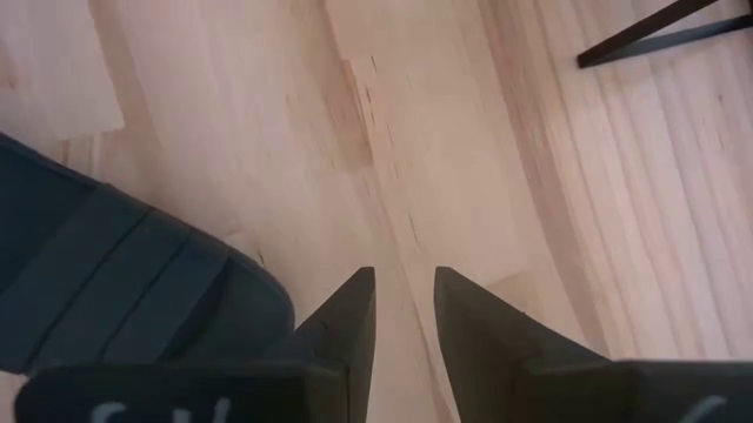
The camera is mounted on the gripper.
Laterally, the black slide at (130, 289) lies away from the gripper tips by 0.12 meters to the left.
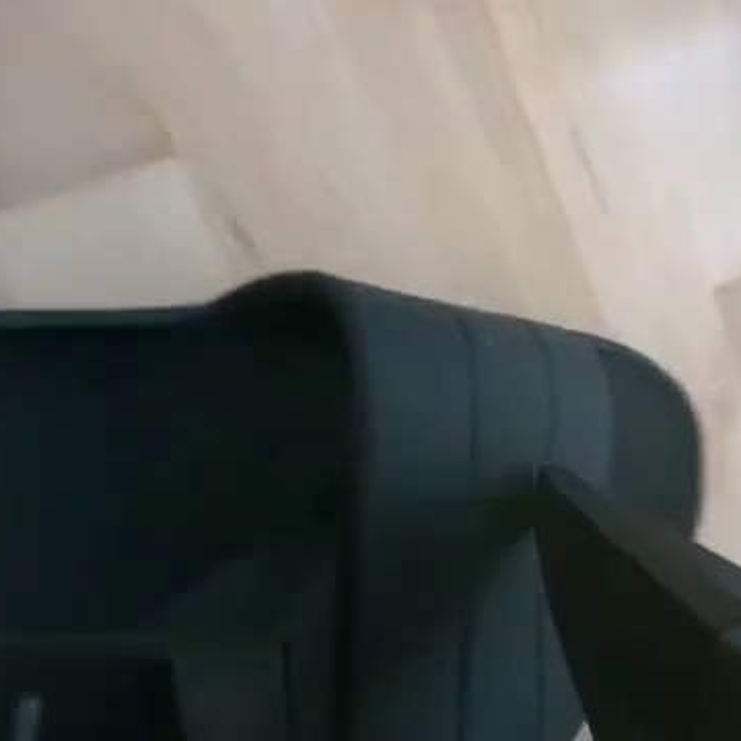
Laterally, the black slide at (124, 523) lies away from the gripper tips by 0.06 meters to the left.
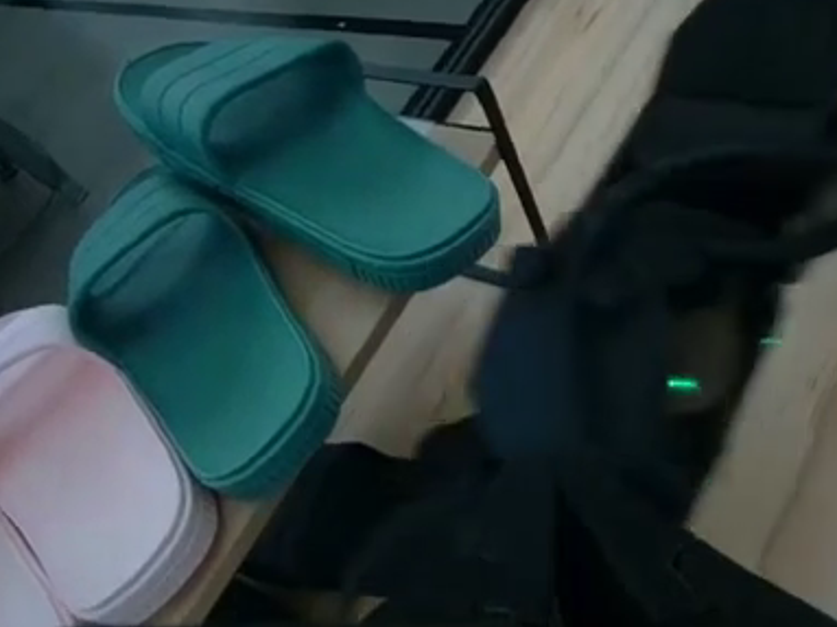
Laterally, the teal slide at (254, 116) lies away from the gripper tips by 0.13 meters to the left.
